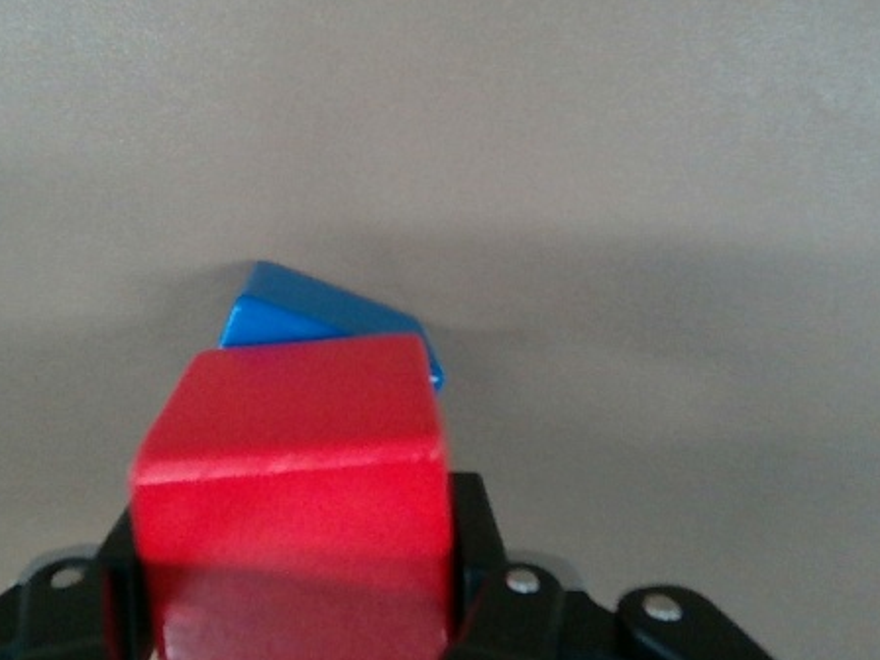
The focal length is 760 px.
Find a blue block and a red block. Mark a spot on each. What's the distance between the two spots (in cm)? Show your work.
Blue block: pixel (281, 303), depth ≈ 17.9 cm
Red block: pixel (291, 497), depth ≈ 12.0 cm
Gap in the image plane ≈ 2.7 cm
Depth gap = 17.9 − 12.0 = 5.9 cm
Distance = √(gap in the image plane² + depth gap²) = √(2.7² + 5.9²) = 6.5 cm
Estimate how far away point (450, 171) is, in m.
0.214
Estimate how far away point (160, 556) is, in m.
0.120
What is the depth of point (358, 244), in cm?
21.5
